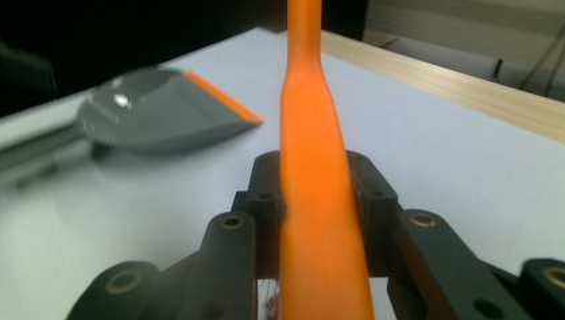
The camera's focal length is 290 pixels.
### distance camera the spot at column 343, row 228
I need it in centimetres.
7.6

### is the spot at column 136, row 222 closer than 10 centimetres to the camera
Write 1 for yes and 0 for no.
0

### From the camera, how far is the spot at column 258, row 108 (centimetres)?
32.6

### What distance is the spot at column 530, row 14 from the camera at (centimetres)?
99.7

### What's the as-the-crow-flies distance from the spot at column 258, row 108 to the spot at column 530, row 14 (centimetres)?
119.1

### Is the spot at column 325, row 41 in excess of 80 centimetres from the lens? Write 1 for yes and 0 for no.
0

